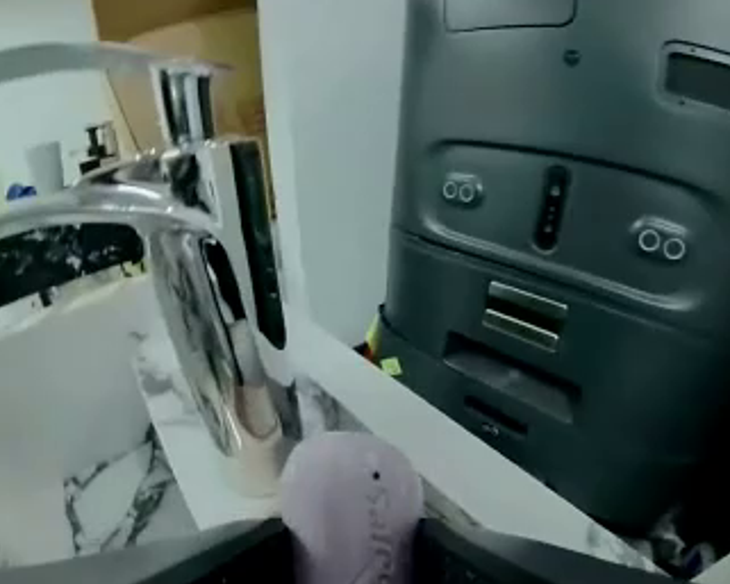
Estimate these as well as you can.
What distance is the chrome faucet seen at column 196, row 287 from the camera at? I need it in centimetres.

About 10.0 cm.

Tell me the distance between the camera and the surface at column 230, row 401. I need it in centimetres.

About 11.9 cm.

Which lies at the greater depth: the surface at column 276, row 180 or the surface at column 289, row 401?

The surface at column 276, row 180.

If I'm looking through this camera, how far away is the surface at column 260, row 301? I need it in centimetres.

About 11.1 cm.

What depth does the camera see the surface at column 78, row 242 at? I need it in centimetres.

About 54.1 cm.

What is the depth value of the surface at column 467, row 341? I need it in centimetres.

About 48.8 cm.

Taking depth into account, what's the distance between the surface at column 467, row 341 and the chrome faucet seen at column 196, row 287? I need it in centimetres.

About 44.3 cm.

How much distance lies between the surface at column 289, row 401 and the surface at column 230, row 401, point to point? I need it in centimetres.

About 2.4 cm.

